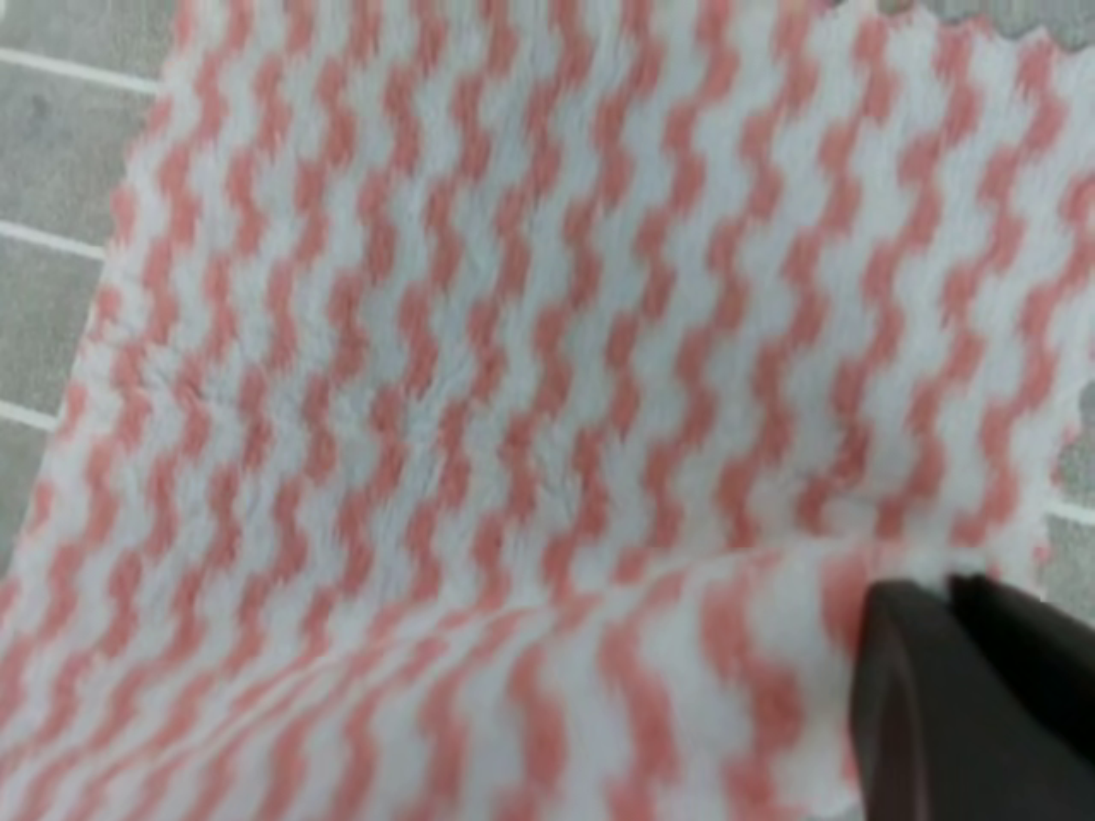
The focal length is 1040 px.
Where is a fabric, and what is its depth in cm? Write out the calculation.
Location: (514, 342)
Edges: (62, 410), (1078, 410)
Size in the image = 1078 − 62 = 1016 px
Real size ≈ 20.6 cm
Distance from the camera = focal length × real size / size in the image = 1040 × 20.6 / 1016 = 21.1 cm
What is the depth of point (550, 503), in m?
0.207
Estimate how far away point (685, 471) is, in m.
0.205
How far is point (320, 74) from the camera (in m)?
0.226
